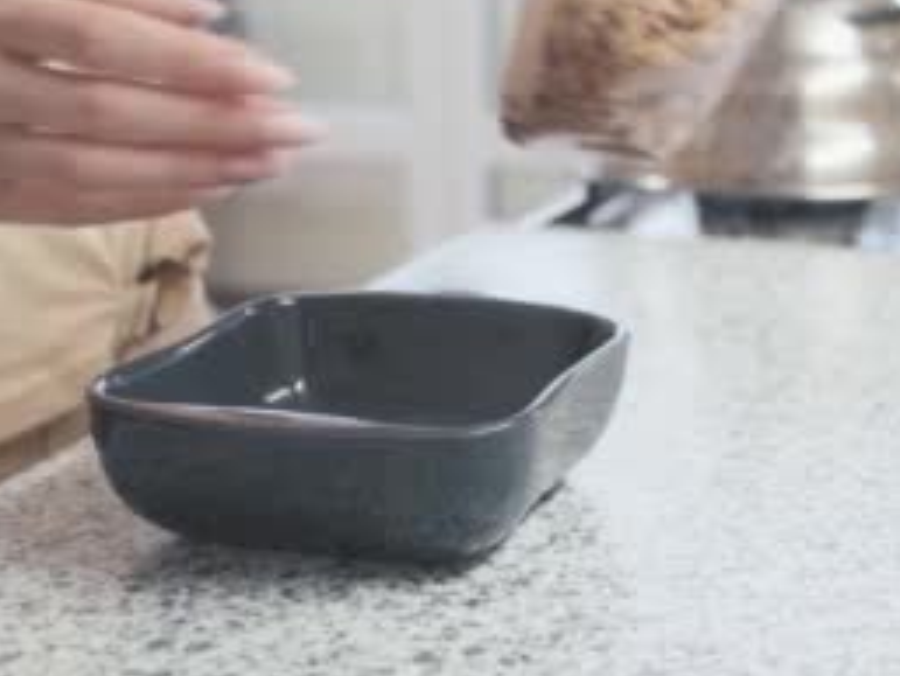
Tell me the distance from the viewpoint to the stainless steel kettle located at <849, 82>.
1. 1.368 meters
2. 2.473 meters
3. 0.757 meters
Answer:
1. 1.368 meters
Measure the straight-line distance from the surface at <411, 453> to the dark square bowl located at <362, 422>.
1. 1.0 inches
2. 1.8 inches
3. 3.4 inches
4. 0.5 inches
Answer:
2. 1.8 inches
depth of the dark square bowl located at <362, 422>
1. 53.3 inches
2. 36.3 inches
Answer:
2. 36.3 inches
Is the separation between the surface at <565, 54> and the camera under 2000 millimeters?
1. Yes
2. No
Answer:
1. Yes
